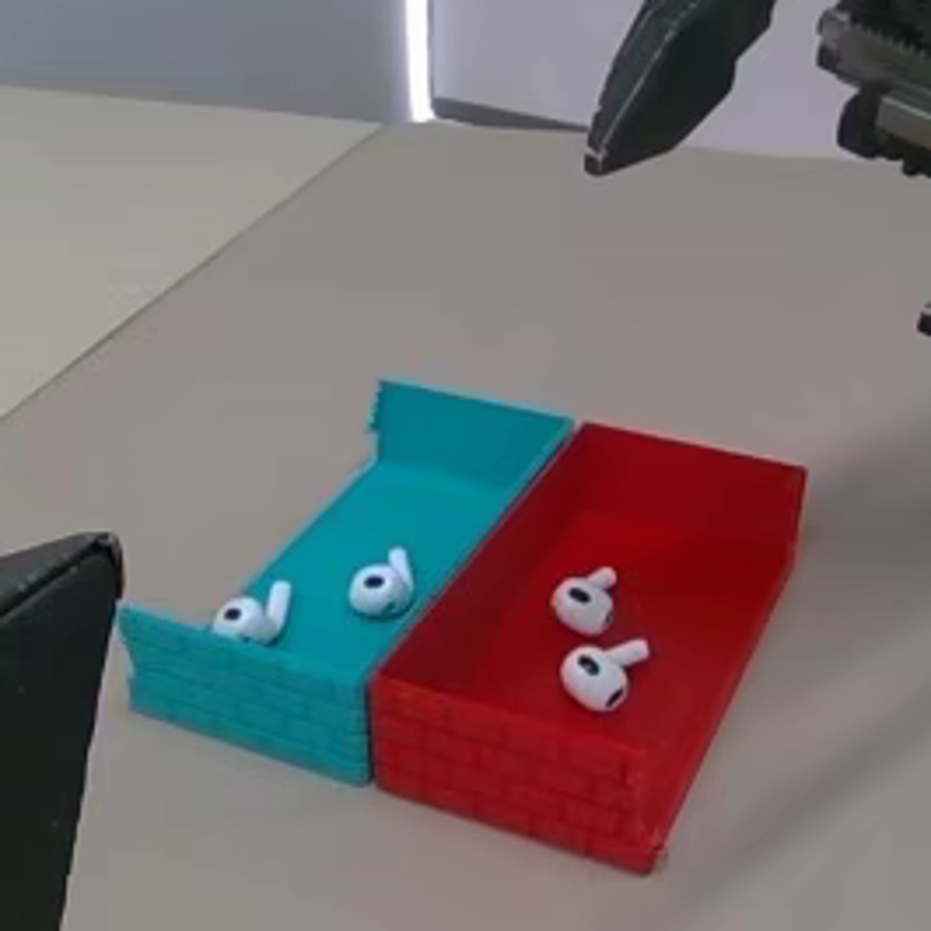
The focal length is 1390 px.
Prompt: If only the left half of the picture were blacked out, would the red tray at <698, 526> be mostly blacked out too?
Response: no

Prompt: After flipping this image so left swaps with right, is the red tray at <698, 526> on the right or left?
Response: left

